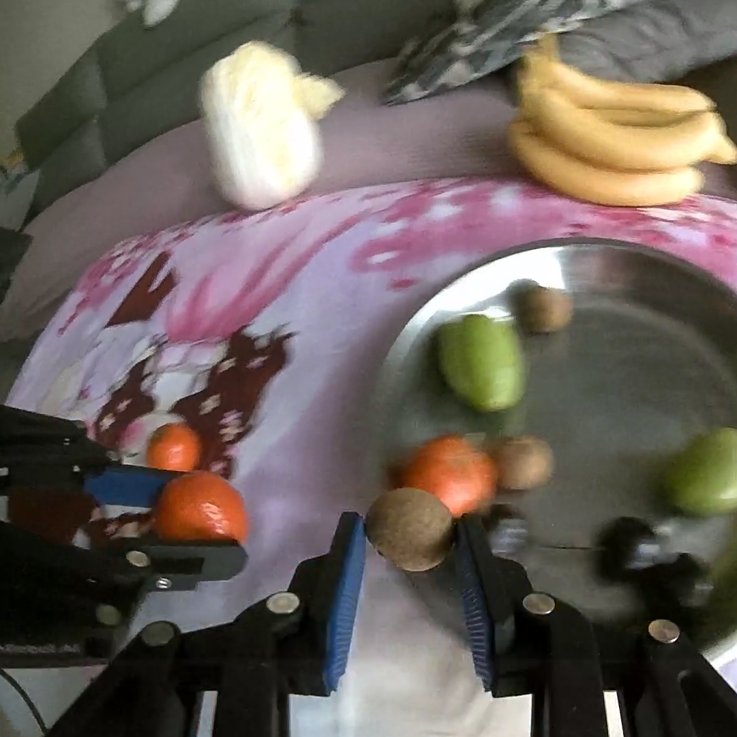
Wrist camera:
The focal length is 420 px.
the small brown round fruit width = 27 millimeters
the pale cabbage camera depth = 315 millimeters
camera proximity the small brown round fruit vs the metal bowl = the small brown round fruit
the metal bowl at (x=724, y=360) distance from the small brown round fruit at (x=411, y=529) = 210 millimeters
